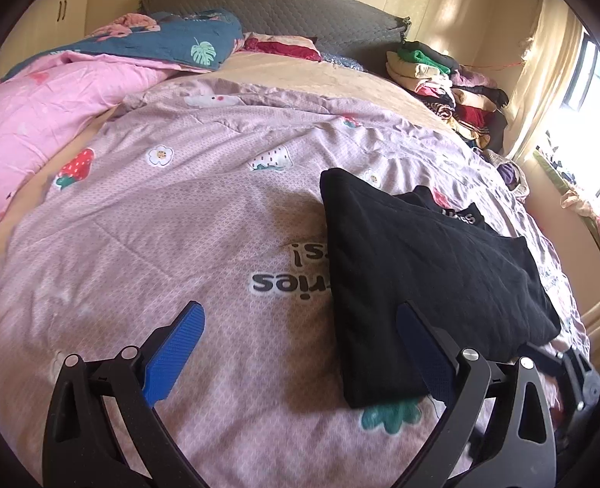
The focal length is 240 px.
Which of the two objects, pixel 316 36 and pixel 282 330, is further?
pixel 316 36

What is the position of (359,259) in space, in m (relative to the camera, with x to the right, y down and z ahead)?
(0.046, 0.012, 0.180)

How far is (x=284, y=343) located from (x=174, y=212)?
15.2 centimetres

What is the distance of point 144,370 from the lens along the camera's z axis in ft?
0.187

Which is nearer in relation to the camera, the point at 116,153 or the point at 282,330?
the point at 282,330

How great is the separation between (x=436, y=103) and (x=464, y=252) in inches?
58.91

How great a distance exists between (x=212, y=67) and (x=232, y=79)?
0.133m

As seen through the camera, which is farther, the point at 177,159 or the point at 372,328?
the point at 177,159

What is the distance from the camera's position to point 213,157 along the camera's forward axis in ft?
0.857

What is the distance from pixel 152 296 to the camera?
14.8cm

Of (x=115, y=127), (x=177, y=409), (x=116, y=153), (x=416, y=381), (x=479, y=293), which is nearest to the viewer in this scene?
(x=177, y=409)

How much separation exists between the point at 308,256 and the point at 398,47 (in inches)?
80.98

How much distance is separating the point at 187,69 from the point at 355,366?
0.812 metres

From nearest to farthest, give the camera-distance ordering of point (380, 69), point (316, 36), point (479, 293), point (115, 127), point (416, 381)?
point (416, 381)
point (479, 293)
point (115, 127)
point (316, 36)
point (380, 69)

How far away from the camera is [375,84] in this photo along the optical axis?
1.011m

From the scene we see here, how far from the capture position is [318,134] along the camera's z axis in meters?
0.350

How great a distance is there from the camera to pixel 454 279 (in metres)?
0.197

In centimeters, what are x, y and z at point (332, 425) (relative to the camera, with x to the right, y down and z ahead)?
(2.2, 12.2, 12.3)

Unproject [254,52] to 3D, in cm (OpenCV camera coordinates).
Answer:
(-26.1, -109.6, 101.4)

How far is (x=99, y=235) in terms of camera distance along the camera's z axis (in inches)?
6.34

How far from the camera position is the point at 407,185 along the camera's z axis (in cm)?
33.7

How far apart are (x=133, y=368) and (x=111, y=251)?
0.154 meters

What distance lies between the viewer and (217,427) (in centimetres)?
10.6
